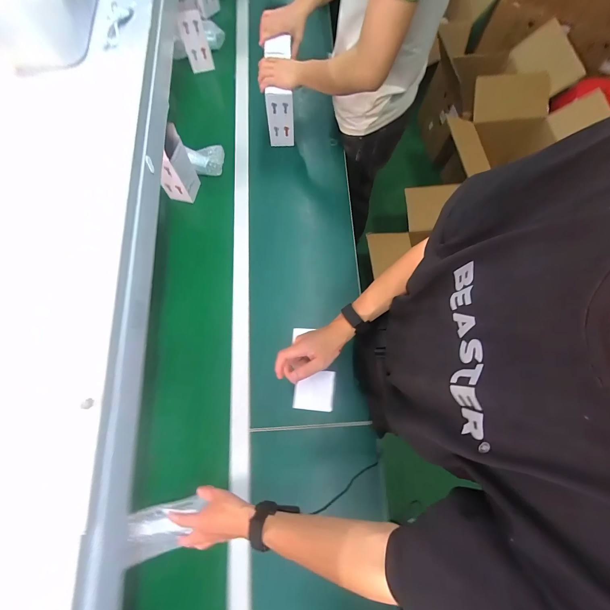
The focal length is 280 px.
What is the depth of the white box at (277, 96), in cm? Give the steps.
Endpoints: (276, 36), (280, 147)
Real size ≈ 32.2 cm
Size in the image = √((280 - 276)² + (147 - 36)²) = 111 px
Depth = focal length · real size / size in the image = 280 · 32.2 / 111 = 81.2 cm
